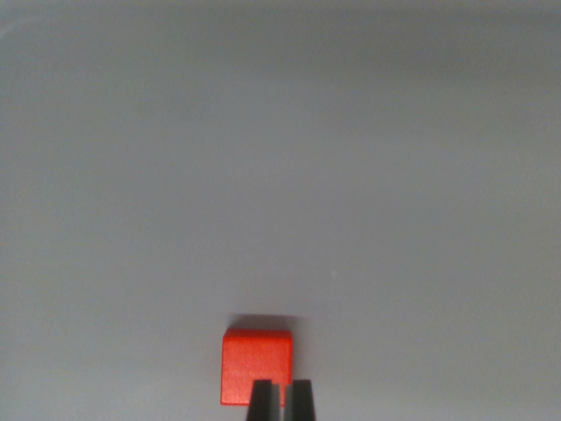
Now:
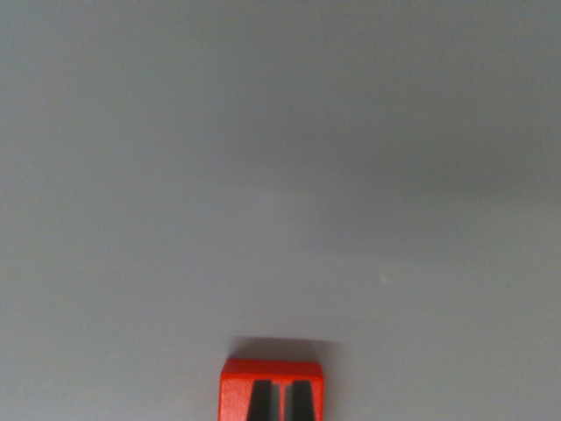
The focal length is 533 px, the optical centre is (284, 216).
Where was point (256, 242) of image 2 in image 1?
[246, 249]
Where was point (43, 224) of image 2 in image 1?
[99, 238]
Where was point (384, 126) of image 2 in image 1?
[333, 168]
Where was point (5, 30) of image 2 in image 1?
[71, 104]
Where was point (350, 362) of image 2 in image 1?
[311, 331]
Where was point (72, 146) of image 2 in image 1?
[119, 184]
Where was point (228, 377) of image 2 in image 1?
[228, 340]
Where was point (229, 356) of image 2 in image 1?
[228, 327]
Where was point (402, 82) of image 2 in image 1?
[345, 138]
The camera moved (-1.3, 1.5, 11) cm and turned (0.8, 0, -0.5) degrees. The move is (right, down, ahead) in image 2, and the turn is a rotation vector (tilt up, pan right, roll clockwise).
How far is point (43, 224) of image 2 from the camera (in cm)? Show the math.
In image 1: (99, 238)
Lens distortion: small
With the camera's turn undone = (99, 238) rotated by (-0.8, 0, 0.5) degrees = (99, 244)
Shift in x = 99 - 43 = 56 px
Pixels from centre = 99 - 284 = -185 px
Depth = (focal length * move right - pixels from centre * move ahead) / shift = (533 * (-1.3) - (-185) * 11) / 56 = (-692.9 - (-2035)) / 56 = 1342.1 / 56 = 24.0 cm
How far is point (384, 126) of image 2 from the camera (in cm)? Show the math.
In image 1: (333, 168)
Lens distortion: small
With the camera's turn undone = (333, 168) rotated by (-0.8, 0, 0.5) degrees = (333, 176)
Shift in x = 333 - 384 = -51 px
Pixels from centre = 333 - 284 = 49 px
Depth = (focal length * move right - pixels from centre * move ahead) / shift = (533 * (-1.3) - 49 * 11) / (-51) = (-692.9 - 539) / (-51) = -1231.9 / (-51) = 24.2 cm
